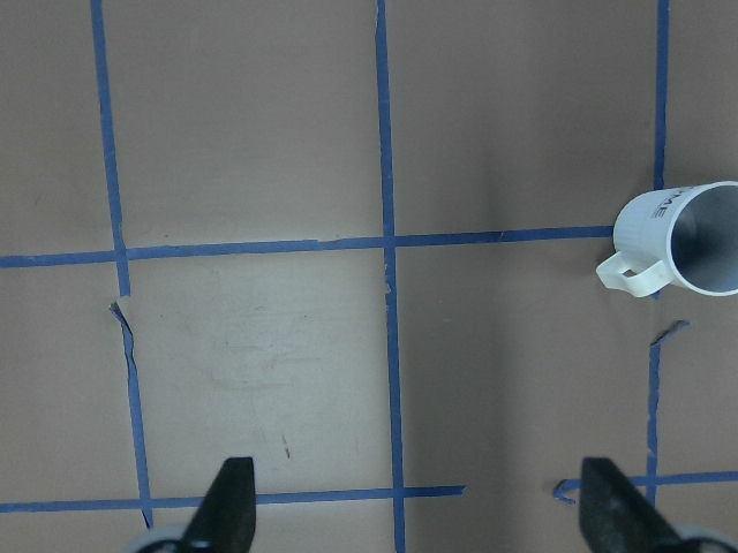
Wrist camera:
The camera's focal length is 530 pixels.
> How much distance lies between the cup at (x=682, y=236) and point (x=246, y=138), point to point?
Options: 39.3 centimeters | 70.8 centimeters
39.3 centimeters
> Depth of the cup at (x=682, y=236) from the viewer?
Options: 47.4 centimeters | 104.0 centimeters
47.4 centimeters
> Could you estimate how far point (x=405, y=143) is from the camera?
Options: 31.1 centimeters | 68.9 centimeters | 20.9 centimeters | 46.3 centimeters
46.3 centimeters
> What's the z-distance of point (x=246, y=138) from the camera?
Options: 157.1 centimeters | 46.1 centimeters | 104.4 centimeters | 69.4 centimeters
46.1 centimeters
